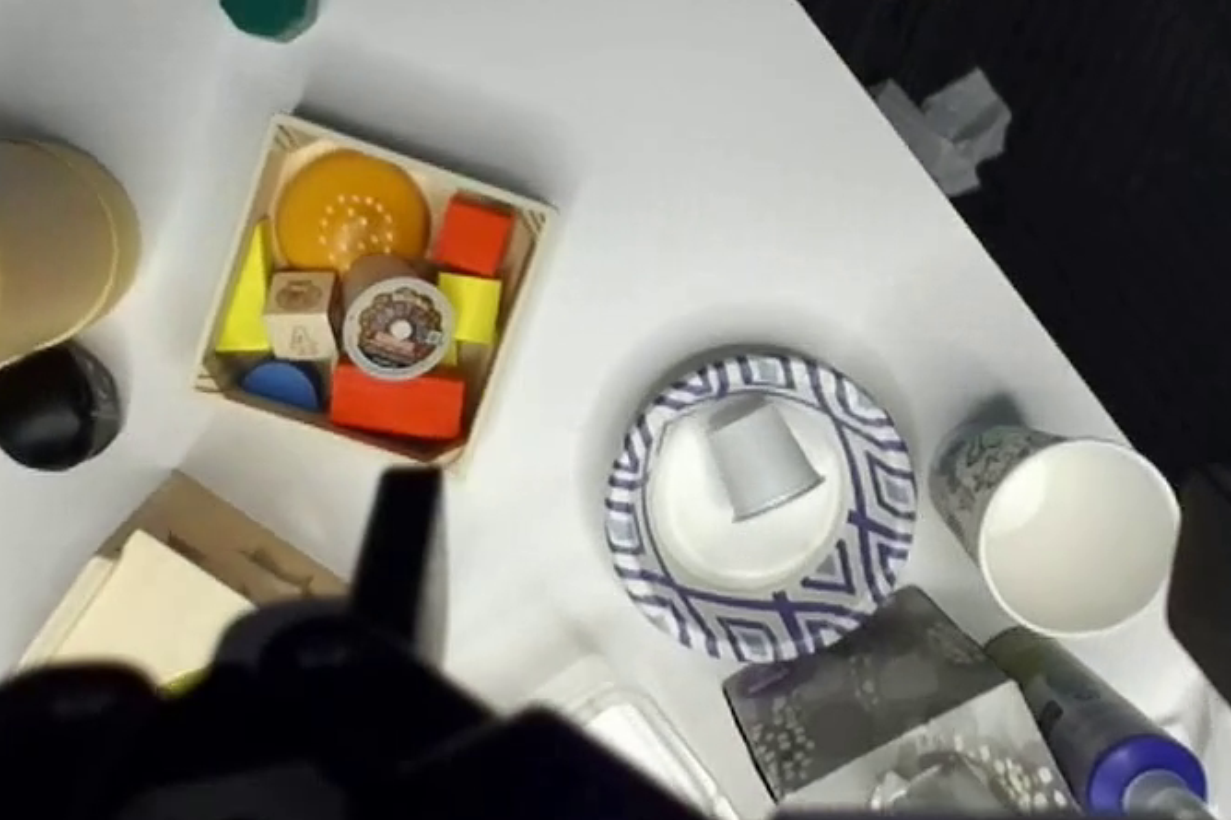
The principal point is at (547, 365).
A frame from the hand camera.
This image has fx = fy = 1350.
Suppose the camera sits at the origin with axes x right, y down, z forward. Where, in centimetres, is the small white cup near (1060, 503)?
(22.9, 6.3, 60.9)
